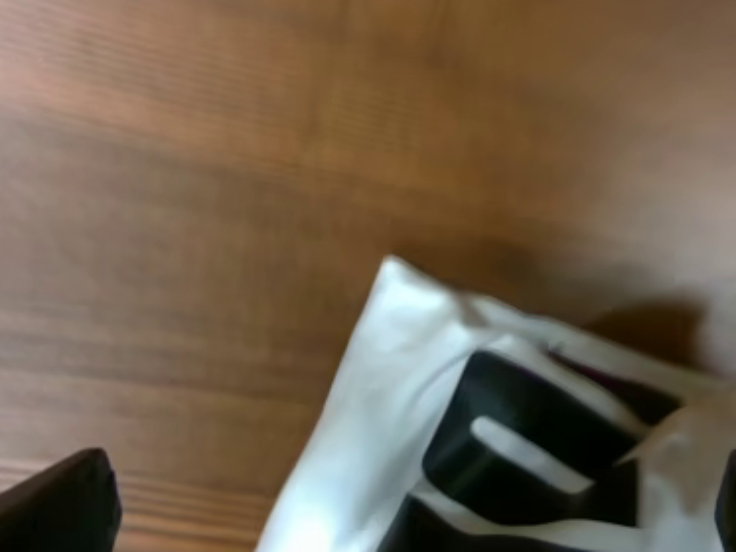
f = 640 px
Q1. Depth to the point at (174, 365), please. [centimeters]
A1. 24.0 cm

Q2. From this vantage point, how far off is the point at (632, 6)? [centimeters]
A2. 24.0 cm

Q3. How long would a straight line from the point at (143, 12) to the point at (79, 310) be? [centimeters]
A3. 10.3 cm

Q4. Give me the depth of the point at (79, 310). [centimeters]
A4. 23.1 cm

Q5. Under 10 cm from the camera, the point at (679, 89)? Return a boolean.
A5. false

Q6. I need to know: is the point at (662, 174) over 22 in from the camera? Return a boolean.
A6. false

